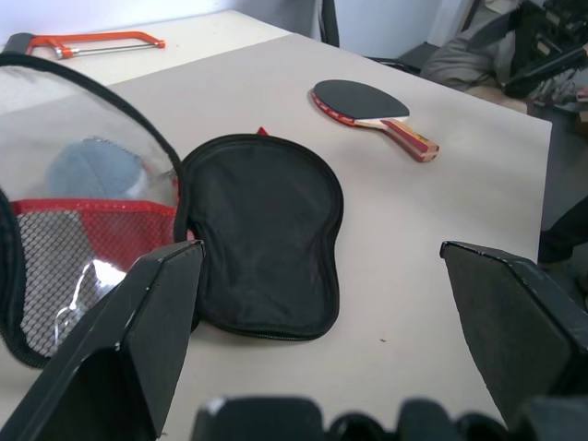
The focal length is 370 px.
Q1. Need the farther of the surface at <236, 228> and the surface at <297, 360> from the camera.
A1. the surface at <236, 228>

Q2. Determine whether the surface at <534, 288> is located at a distance greater than 0.14m from the camera. Write 1 for yes and 0 for no.
A2. 0

Q3. Determine whether the surface at <383, 89> or the surface at <534, 186> is closer to the camera.
A3. the surface at <534, 186>

Q4. Estimate depth: the surface at <268, 151>.
A4. 0.407m

Q5. What's the distance from my viewpoint to the surface at <473, 339>?
A5. 0.087m

Q6. Give me the direct distance from the surface at <383, 89> to the surface at <534, 186>.
A6. 0.298m

